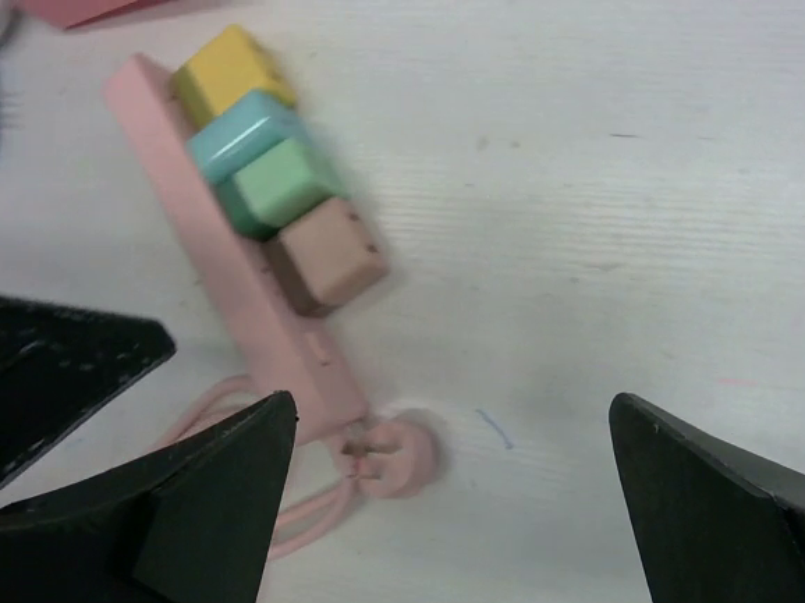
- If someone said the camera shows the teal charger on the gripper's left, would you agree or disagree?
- Agree.
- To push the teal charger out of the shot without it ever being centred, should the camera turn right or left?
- Right.
